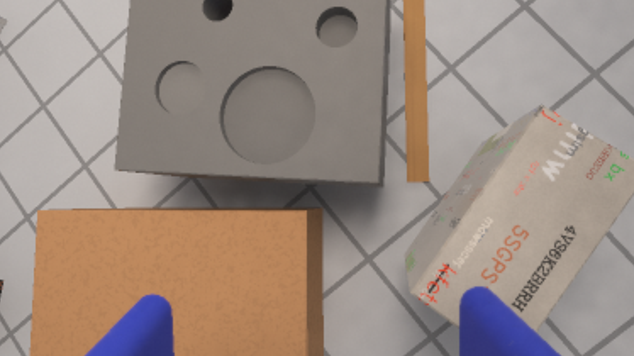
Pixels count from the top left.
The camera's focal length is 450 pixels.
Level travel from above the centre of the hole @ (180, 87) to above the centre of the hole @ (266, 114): 0.042 m
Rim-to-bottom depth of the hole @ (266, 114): 0.005 m
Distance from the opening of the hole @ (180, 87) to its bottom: 0.004 m
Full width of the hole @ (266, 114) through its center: 0.042 m
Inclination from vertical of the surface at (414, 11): 90°
